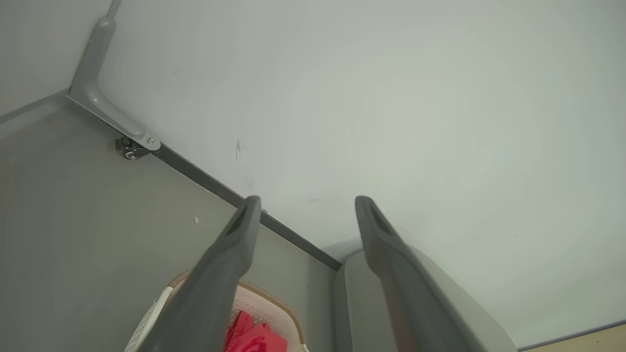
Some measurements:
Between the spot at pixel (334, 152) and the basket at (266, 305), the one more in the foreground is the basket at (266, 305).
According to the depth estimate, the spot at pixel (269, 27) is 44.4 centimetres from the camera.
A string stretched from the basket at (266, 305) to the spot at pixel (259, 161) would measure 33.6 centimetres.
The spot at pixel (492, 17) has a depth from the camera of 42.2 centimetres.
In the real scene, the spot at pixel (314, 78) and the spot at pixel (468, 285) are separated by 103.4 centimetres, point to point.
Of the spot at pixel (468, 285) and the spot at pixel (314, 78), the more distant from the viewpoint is the spot at pixel (468, 285).
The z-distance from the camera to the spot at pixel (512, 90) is 49.8 centimetres.
